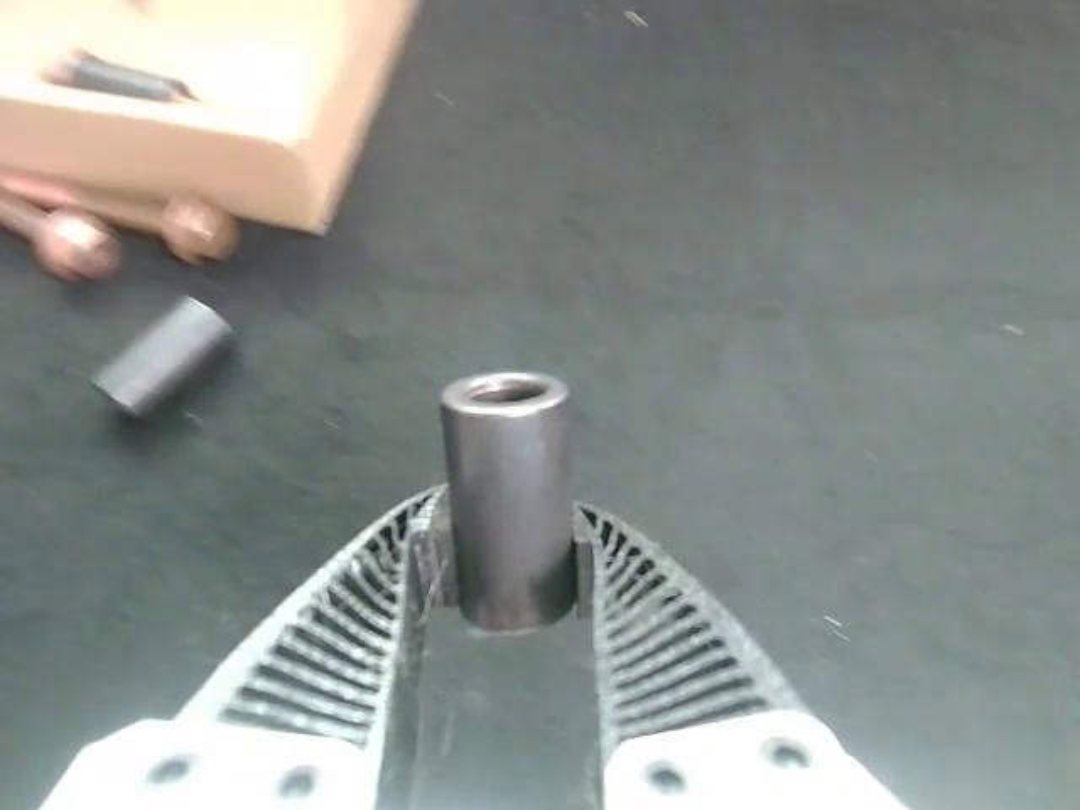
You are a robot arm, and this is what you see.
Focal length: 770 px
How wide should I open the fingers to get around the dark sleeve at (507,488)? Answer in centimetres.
1.8cm.
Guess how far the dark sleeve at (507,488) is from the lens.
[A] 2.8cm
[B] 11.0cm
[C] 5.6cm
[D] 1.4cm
[B] 11.0cm
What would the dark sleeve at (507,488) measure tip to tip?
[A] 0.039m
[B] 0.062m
[A] 0.039m
